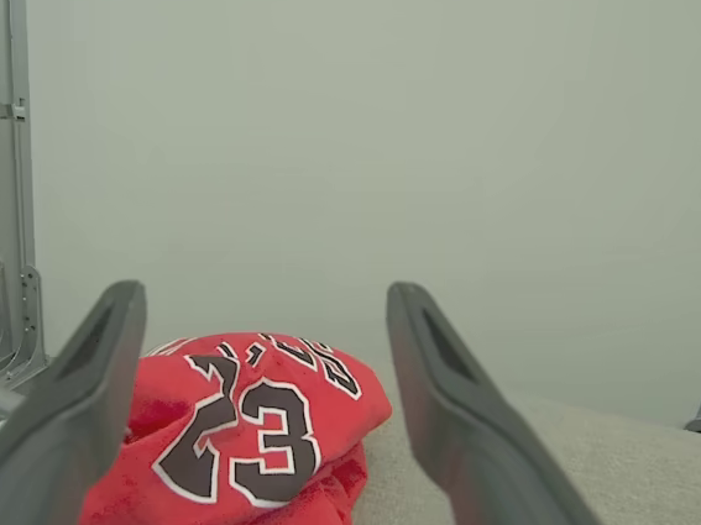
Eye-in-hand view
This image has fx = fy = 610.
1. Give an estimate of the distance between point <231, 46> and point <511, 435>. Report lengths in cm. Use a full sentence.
The Euclidean distance from point <231, 46> to point <511, 435> measures 77 cm.
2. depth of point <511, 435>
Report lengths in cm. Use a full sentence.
The estimated depth of point <511, 435> from the camera is 8 cm.
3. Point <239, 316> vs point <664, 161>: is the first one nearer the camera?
No
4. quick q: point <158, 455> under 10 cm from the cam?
No
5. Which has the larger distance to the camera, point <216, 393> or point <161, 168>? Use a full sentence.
In this photo, of point <216, 393> and point <161, 168>, the more distant one is point <161, 168>.
